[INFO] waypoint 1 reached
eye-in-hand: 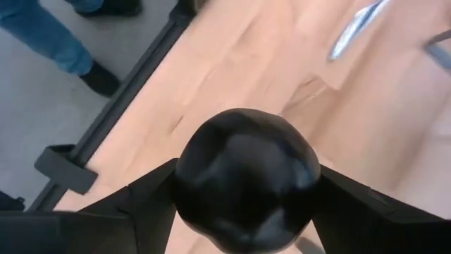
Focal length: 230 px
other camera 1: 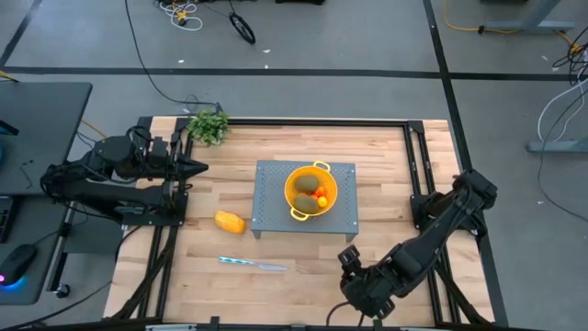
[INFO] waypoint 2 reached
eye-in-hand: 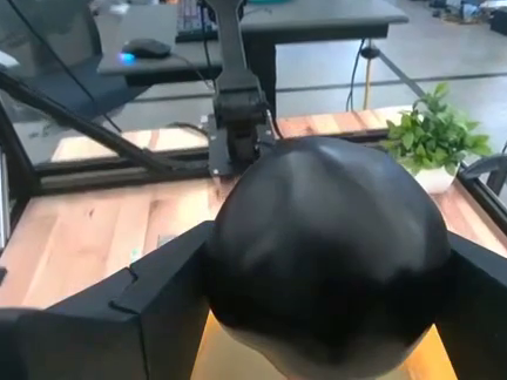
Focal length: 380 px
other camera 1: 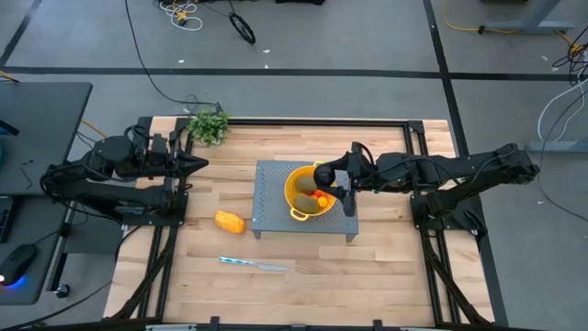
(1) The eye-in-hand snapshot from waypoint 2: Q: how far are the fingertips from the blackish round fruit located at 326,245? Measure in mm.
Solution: 35 mm.
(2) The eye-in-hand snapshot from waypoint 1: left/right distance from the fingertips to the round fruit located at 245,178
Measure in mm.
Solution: Left 3 mm.
